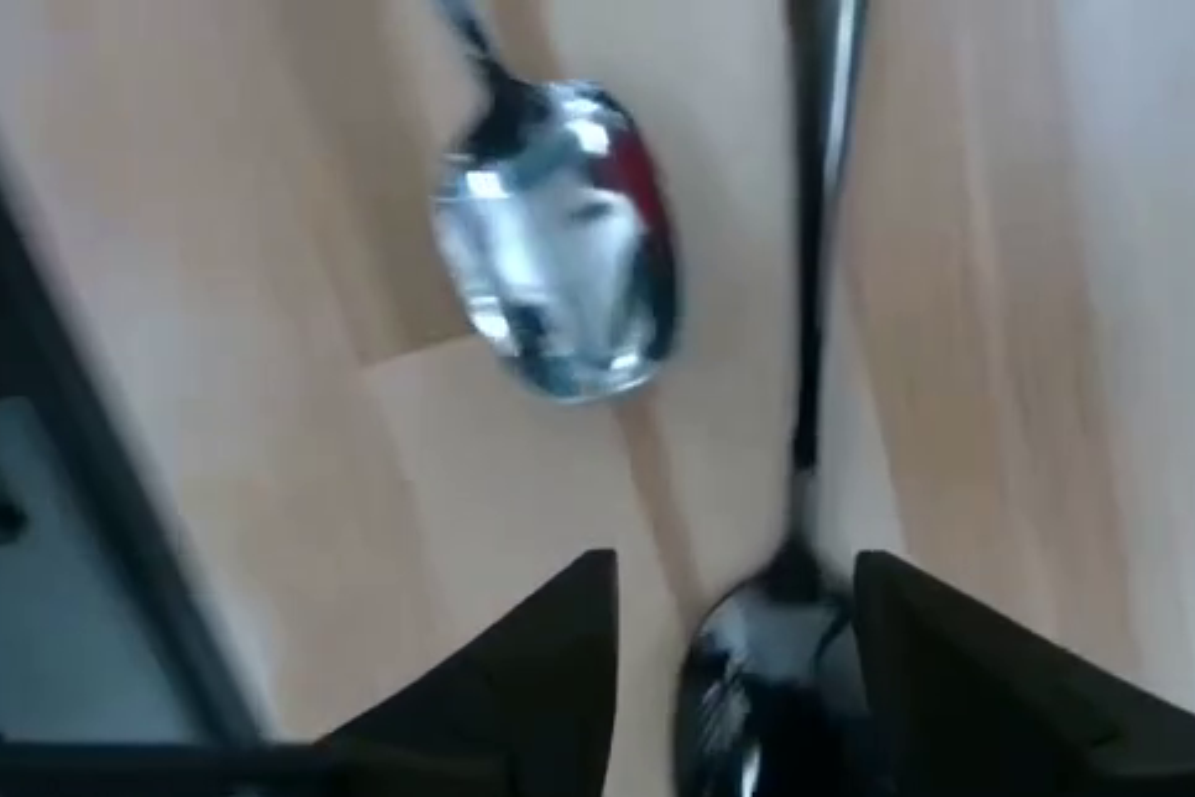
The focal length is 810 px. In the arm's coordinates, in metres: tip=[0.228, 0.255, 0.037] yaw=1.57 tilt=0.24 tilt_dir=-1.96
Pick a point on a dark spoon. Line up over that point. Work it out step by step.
Dark spoon: at (758, 706)
Spot straight below the gripper: (768, 496)
Gap right in the picture ≈ 0.000 m
Gap up in the picture ≈ -0.038 m
Picture right, in the arm's axes = (cos(yaw), sin(yaw)) = (cos(1.57), sin(1.57)) = (0.001, 1.000)
Picture up, in the arm's axes = (-sin(yaw), cos(yaw)) = (-1.000, 0.001)
Move = gap right * picture right + gap up * picture up = 0.000 * (0.001, 1.000) + (-0.038) * (-1.000, 0.001) = (0.038, 0.000) m
New position = tip + move = (0.228, 0.255) + (0.038, 0.000) = (0.266, 0.255) m
Distance to move = sqrt(0.038^2 + 0.000^2) = 0.038 m
Lined up already (within 0.02 m)? 0.038 >= 0.02, so no
